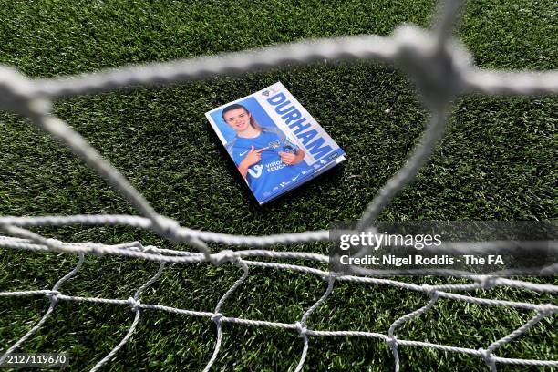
Question: What's the distance to the programme cover seen at (274, 140) from the camera position (centimeters)? Answer in a sentence.
Answer: The camera sees the programme cover seen at (274, 140) at a depth of 76.4 centimeters.

Question: Confirm or deny: the programme cover seen at (274, 140) is wider than 7 centimeters.
Answer: Yes

